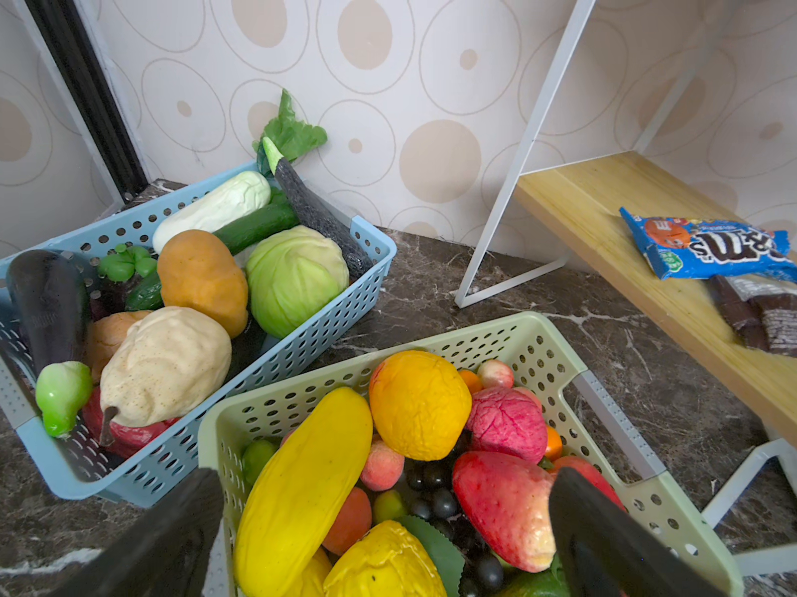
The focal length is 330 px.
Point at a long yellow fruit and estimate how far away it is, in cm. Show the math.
Position in the image: (305, 481)
Opposite edges: (261, 471), (337, 514)
Size in pixels = √((337 − 261)² + (514 − 471)²) = 87 px
Actual size ≈ 5.2 cm
Distance = focal length × actual size ÷ size in pixels = 330 × 5.2 ÷ 87 = 19.7 cm
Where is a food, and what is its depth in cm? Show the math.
Position in the image: (418, 390)
Opposite edges: (369, 382), (463, 425)
Size in pixels = √((463 − 369)² + (425 − 382)²) = 103 px
Actual size ≈ 6.9 cm
Distance = focal length × actual size ÷ size in pixels = 330 × 6.9 ÷ 103 = 22.1 cm
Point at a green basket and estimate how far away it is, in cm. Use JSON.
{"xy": [521, 339], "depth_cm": 32.6}
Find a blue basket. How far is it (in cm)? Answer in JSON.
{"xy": [79, 469], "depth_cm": 19.5}
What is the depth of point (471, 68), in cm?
36.1
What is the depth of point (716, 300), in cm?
23.2
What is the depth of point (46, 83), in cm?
37.8
